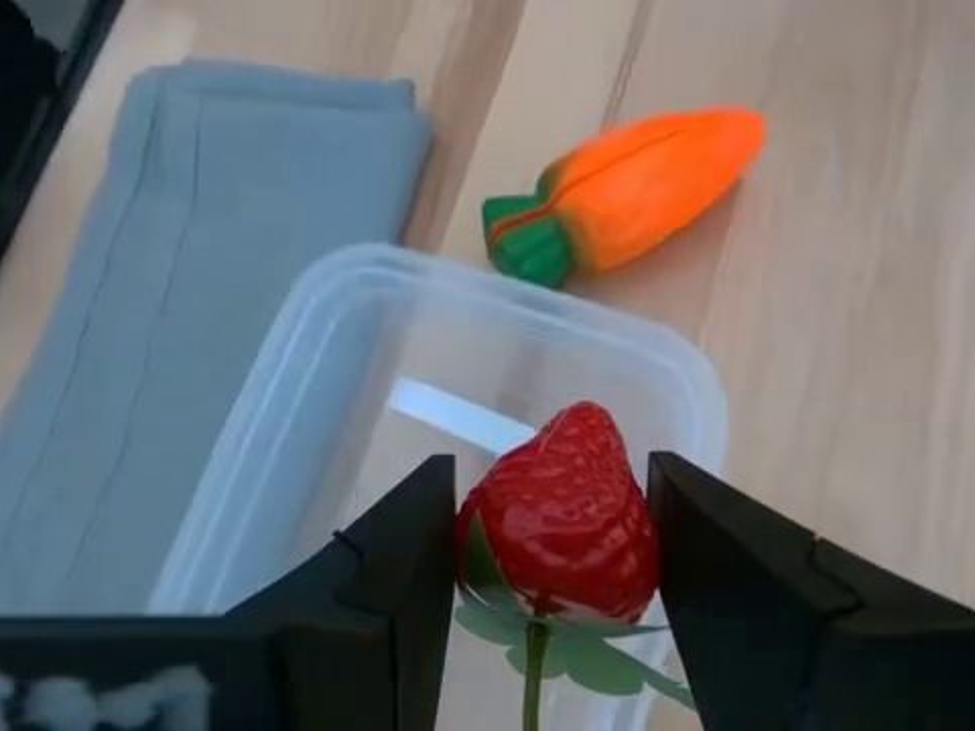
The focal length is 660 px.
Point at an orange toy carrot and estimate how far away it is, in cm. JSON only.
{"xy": [622, 191], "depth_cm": 18.3}
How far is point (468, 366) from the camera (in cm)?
20.9
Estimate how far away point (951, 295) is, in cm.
19.1
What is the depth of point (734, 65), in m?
0.222
